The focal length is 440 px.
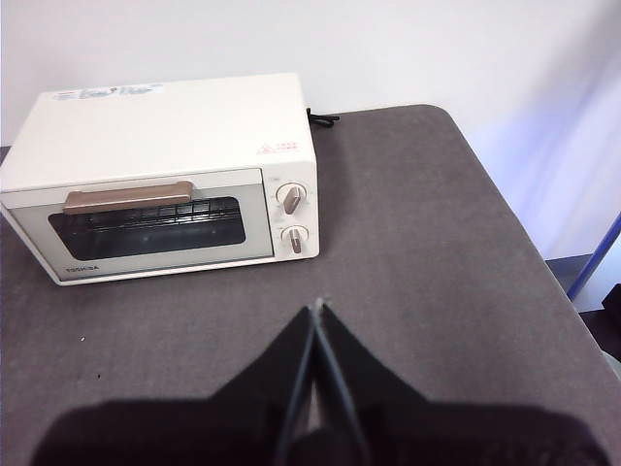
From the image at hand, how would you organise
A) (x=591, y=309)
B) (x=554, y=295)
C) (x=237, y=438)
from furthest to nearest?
(x=591, y=309)
(x=554, y=295)
(x=237, y=438)

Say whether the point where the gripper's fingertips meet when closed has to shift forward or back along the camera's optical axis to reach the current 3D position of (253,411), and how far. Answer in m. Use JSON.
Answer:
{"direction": "back", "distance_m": 0.078}

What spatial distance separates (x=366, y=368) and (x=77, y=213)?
0.47 meters

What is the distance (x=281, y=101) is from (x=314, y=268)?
0.24 metres

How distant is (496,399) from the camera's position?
1.699ft

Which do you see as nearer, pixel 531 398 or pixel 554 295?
pixel 531 398

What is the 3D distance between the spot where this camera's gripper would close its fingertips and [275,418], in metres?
0.07

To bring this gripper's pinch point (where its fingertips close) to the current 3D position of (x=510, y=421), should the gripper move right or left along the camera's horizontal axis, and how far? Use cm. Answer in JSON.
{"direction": "right", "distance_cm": 2.5}

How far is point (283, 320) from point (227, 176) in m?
0.21

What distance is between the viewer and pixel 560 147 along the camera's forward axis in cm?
112.6

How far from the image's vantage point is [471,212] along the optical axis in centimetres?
72.7

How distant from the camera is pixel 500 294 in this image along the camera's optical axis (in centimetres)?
61.6

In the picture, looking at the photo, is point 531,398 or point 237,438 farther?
point 531,398

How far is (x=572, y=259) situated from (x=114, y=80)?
5.131ft

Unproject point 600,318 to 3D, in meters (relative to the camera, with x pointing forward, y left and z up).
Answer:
(1.075, -0.690, -0.214)

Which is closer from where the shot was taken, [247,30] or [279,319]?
[279,319]

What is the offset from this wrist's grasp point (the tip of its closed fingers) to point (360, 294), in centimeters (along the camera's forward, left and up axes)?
(48.4, -6.0, -6.3)

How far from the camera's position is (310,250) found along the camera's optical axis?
62.0cm

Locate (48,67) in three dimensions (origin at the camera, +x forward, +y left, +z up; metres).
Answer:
(0.762, 0.469, 0.285)

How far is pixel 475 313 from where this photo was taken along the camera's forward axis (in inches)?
23.50

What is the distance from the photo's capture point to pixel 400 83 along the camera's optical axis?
90.1 centimetres

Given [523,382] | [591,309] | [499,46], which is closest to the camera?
[523,382]

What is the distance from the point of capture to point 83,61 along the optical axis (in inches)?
30.08

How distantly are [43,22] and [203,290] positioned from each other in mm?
515

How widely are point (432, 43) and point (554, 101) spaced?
14.37 inches

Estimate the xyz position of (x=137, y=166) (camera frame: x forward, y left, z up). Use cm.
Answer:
(49.1, 20.2, 7.3)

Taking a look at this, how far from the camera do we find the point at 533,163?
3.804 ft
